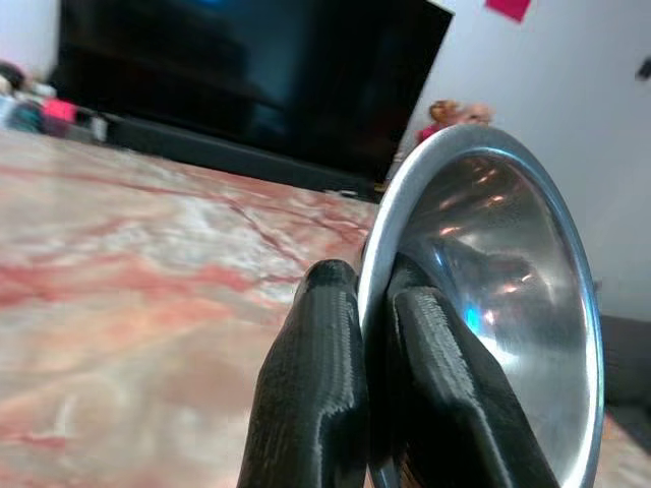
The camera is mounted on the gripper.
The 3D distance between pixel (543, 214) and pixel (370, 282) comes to 10 centimeters.
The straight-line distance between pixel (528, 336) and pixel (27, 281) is 40 centimeters.
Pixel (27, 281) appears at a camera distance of 37 centimeters.
